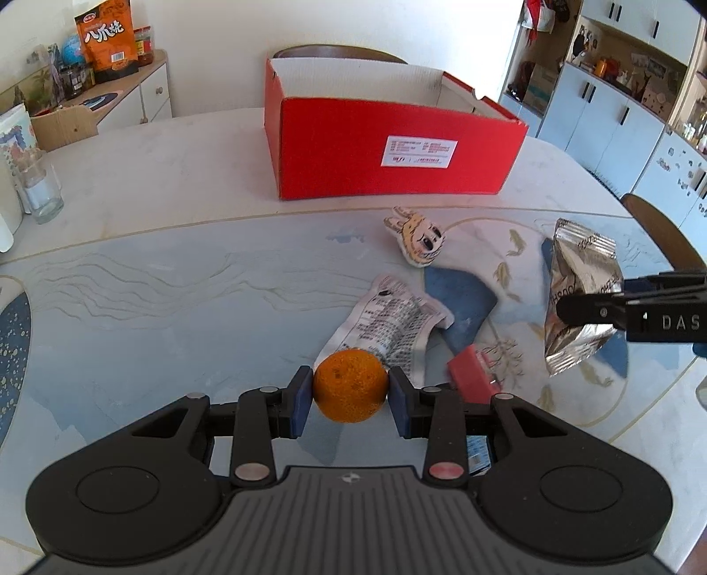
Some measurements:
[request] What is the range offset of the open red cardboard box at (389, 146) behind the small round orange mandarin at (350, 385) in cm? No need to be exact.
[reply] 16 cm
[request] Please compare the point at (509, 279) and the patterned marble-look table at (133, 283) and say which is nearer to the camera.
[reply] the patterned marble-look table at (133, 283)
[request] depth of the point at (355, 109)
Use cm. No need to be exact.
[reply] 25 cm
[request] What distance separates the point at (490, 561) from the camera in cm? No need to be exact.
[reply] 4 cm
